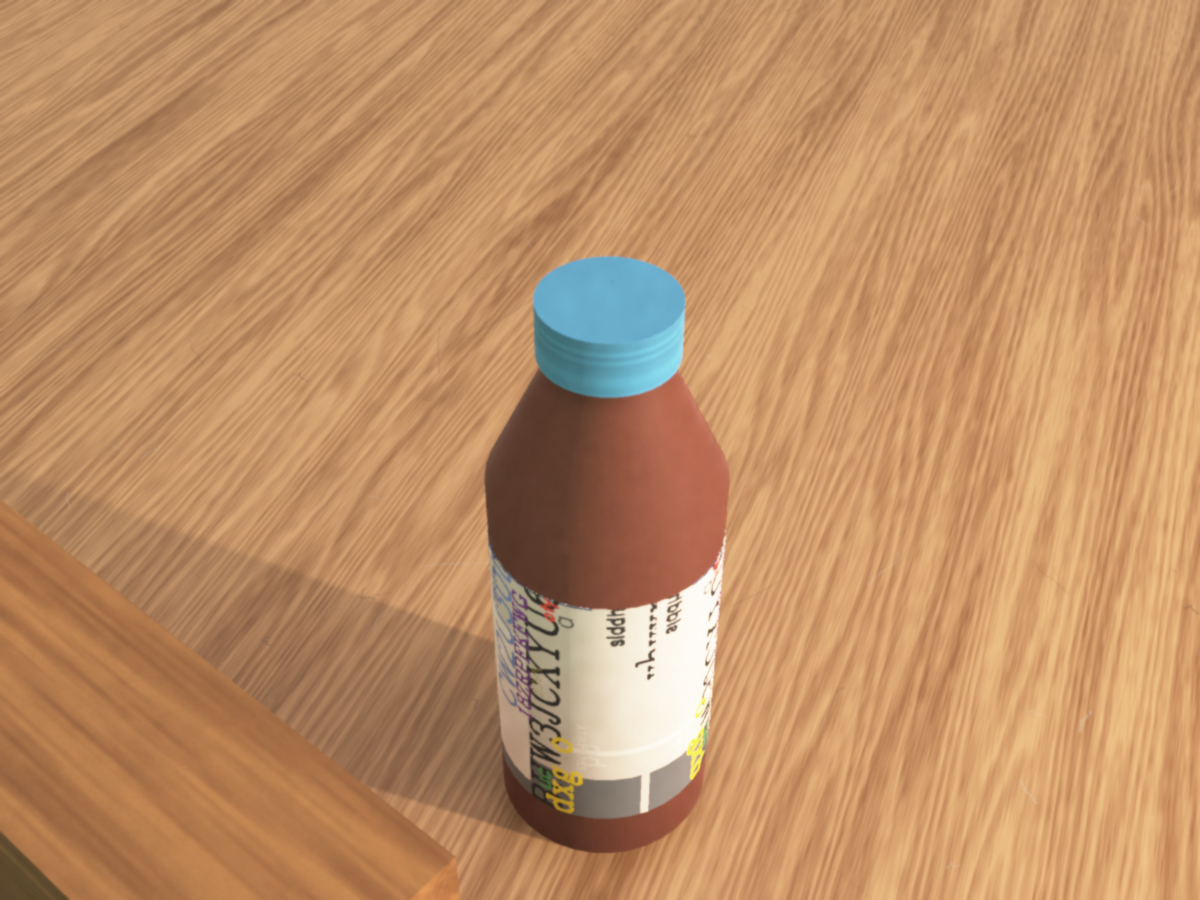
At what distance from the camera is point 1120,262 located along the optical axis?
0.563 metres

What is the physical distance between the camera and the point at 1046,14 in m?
0.739

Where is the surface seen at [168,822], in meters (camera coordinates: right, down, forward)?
(-0.084, 0.073, 0.278)

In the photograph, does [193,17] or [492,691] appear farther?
[193,17]

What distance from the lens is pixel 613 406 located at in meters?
0.281

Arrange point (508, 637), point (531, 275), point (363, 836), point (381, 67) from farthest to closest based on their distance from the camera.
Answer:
point (381, 67) > point (531, 275) > point (508, 637) > point (363, 836)

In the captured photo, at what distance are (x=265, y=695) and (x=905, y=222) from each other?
0.331 m

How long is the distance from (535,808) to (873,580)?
134 mm

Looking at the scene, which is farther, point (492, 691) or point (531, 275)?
point (531, 275)

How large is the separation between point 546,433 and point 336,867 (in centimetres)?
9.3

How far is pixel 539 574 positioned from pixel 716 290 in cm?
27.0

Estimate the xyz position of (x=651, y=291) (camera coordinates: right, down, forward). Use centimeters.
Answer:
(1.0, -3.1, 28.2)

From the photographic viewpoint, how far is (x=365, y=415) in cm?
48.9

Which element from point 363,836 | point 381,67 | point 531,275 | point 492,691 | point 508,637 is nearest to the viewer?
point 363,836

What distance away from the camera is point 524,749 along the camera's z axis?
0.344 metres

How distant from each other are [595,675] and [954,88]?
0.457m

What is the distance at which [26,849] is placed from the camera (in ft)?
0.896

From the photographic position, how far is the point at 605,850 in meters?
0.358

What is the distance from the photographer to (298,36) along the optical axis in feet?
2.343

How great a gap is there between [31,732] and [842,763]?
7.99 inches

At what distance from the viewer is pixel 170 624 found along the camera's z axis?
416 mm

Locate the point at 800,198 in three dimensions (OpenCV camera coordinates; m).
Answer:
(0.084, -0.106, 0.599)
